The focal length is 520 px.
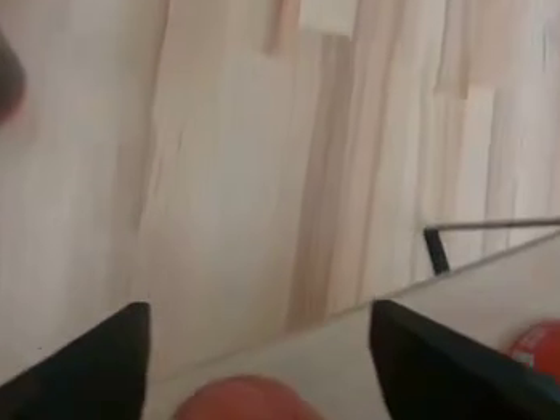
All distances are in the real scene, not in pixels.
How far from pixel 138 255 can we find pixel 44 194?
0.074 m

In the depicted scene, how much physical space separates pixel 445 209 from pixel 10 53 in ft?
1.044

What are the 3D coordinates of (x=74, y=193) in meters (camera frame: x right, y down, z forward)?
(-0.137, -0.011, 0.332)

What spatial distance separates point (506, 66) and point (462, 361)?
403mm

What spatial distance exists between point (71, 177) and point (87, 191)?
0.014 meters

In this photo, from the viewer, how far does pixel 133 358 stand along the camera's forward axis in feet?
0.280

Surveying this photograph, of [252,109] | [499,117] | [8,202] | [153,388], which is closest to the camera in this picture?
[153,388]

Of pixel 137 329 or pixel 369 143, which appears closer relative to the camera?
pixel 137 329

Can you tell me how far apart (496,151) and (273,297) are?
0.681ft

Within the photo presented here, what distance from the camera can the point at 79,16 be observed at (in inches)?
13.45

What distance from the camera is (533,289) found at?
247 millimetres

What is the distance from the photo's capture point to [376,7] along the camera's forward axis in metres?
0.403

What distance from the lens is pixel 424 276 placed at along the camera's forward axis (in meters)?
0.397

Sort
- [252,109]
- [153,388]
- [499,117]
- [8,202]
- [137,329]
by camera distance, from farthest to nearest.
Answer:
[499,117], [252,109], [8,202], [153,388], [137,329]

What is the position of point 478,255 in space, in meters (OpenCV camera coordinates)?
(0.148, 0.035, 0.410)

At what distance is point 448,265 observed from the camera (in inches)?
15.85

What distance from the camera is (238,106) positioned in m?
0.368

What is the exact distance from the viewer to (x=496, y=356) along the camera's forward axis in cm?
8.1

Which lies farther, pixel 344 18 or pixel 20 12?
pixel 344 18

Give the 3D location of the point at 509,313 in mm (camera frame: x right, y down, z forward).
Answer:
(101, 46, 243)

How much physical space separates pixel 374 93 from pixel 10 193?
0.873ft

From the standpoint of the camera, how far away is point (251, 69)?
1.221 feet
